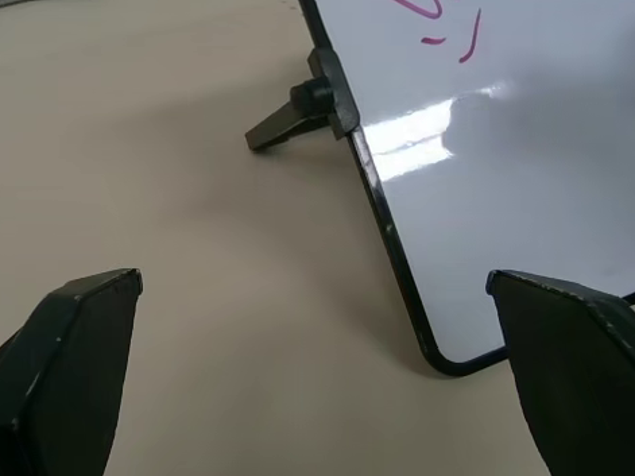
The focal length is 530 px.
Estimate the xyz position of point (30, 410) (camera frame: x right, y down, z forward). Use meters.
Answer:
(-0.033, 0.020, 0.057)

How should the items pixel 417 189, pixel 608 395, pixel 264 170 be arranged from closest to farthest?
pixel 608 395, pixel 417 189, pixel 264 170

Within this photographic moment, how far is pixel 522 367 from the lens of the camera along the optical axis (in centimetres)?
9.5

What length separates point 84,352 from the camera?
0.071 meters

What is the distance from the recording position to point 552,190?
210mm

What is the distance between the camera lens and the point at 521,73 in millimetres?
213

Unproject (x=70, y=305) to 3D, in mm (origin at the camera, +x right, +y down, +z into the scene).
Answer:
(-34, 9, 71)

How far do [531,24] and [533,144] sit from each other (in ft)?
0.160

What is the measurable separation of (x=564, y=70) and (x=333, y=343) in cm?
14.1

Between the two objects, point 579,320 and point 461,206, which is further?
point 461,206

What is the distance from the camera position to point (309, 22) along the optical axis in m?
0.193

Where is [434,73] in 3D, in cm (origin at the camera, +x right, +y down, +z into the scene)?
(4.3, -6.2, 20.3)

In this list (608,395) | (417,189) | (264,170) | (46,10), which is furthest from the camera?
(46,10)

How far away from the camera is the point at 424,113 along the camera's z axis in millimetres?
200

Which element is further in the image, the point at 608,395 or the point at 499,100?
the point at 499,100

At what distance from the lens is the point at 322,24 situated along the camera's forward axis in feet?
0.636

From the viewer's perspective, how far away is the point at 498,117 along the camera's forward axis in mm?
208

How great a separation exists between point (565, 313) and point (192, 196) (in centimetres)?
19.1

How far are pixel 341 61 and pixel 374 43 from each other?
0.015 metres

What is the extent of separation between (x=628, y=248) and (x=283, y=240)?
0.447 feet

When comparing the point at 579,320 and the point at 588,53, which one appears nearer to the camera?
the point at 579,320

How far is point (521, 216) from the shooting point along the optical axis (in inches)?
8.10
